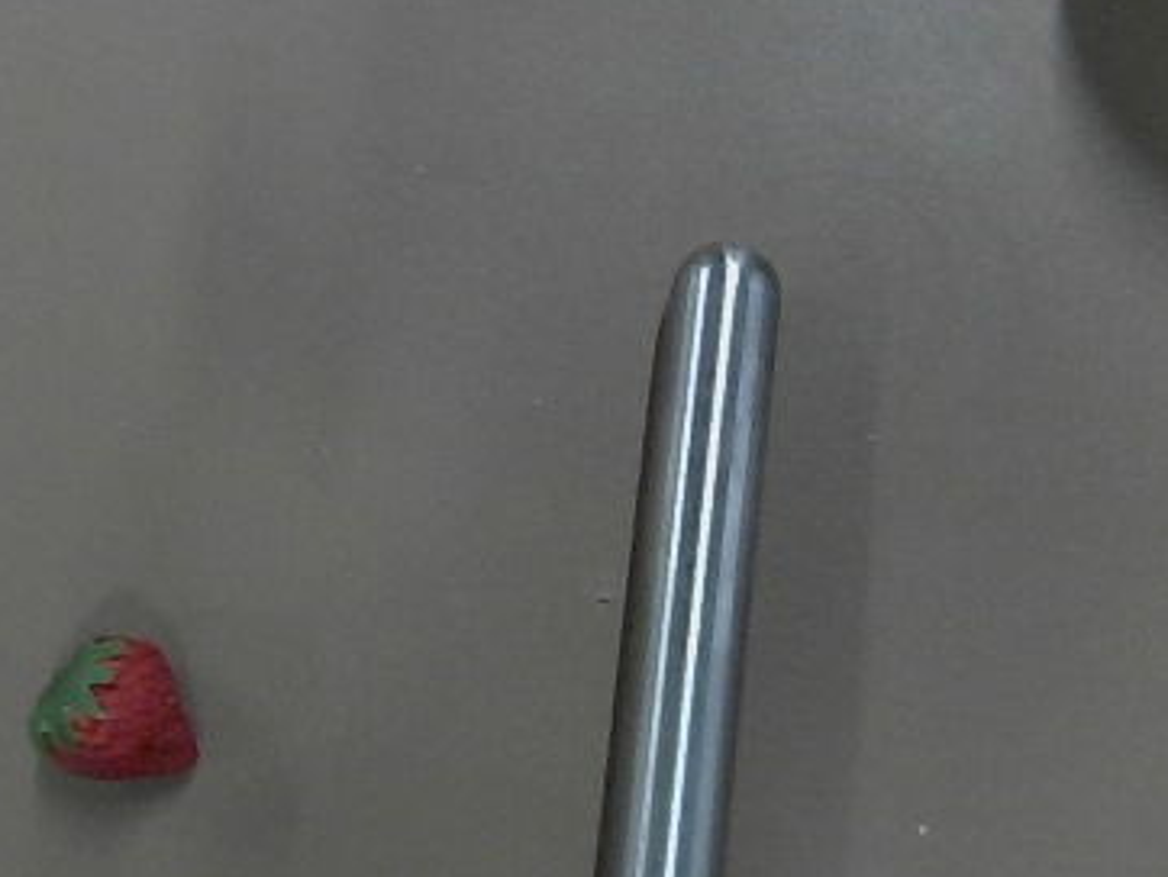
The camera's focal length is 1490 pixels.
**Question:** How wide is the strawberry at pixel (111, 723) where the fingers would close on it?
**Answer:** 3.2 cm

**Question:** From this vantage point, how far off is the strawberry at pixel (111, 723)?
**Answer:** 32.0 cm

